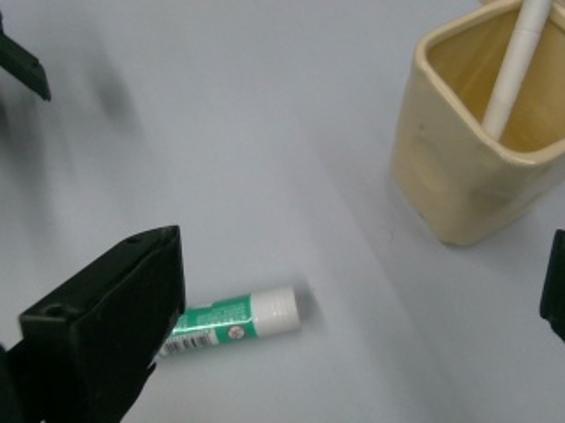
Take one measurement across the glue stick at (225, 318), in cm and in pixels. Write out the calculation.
True span ≈ 2.3 cm
Edge pixels: (222, 302), (230, 342)
Apparent span = √((230 − 222)² + (342 − 302)²) = 41 px
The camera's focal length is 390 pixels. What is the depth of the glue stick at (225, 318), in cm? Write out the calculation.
Distance from the camera = focal length × true span ÷ apparent span = 390 × 2.3 ÷ 41 = 21.9 cm
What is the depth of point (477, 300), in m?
0.23
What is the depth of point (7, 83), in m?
0.33
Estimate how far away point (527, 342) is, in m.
0.22
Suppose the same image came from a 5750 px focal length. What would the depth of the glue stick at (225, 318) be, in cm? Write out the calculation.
Distance from the camera = focal length × true span ÷ apparent span = 5750 × 2.3 ÷ 41 = 322.6 cm
